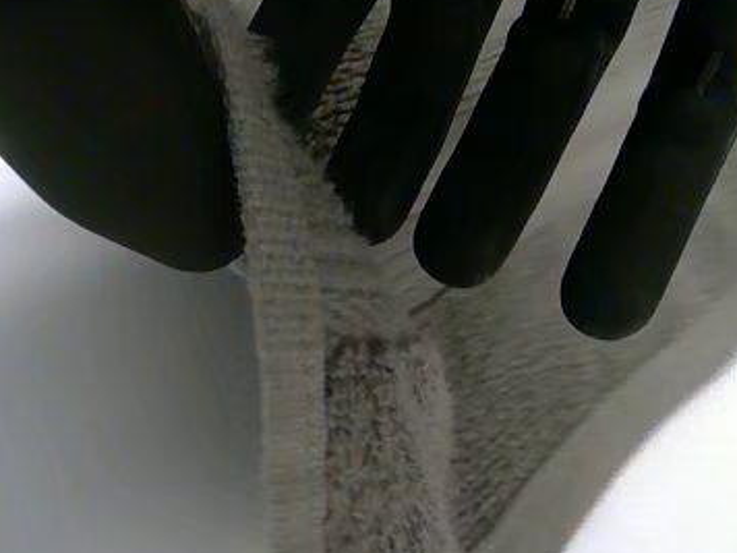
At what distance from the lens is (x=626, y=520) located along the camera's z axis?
21.8 centimetres

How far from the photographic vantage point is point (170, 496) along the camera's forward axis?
0.569 feet

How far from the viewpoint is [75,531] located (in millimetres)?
164

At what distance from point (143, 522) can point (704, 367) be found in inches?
6.99

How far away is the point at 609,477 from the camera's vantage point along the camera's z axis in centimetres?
21.8

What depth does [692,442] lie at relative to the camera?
241 mm

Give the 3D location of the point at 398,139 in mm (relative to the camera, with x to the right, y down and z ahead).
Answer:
(5, -22, 134)

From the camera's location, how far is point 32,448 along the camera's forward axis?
166 mm

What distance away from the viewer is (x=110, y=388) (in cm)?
17.6

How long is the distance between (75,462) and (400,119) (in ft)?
0.325

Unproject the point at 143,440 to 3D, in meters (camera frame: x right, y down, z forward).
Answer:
(-0.049, 0.036, 0.175)

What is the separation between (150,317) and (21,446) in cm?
3.9

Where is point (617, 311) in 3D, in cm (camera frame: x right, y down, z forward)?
(3.7, 0.5, 12.1)

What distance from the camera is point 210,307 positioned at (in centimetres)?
19.3

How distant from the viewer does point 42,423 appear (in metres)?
0.169
